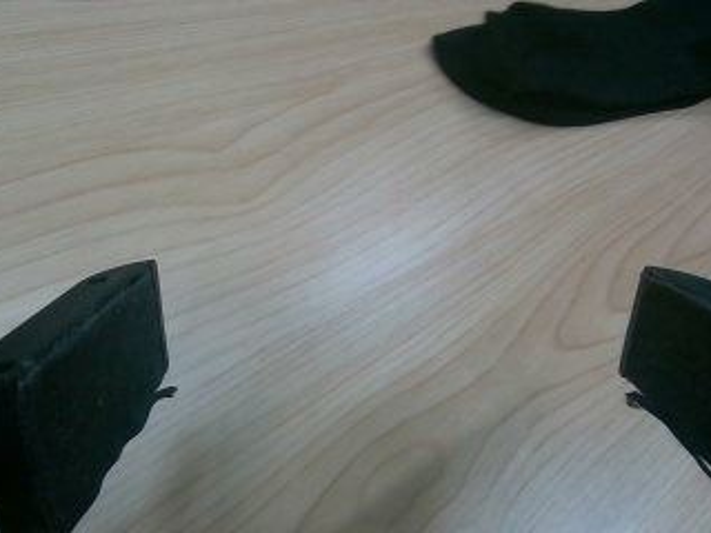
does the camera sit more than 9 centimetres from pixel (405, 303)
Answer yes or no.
yes
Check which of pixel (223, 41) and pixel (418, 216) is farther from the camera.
pixel (223, 41)
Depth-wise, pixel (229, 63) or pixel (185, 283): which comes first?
pixel (185, 283)
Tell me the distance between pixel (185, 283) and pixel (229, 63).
10.7 centimetres
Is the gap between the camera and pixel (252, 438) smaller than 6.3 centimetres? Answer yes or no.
no
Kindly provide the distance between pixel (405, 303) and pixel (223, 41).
14.0 centimetres
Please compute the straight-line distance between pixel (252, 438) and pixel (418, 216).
9.0 centimetres
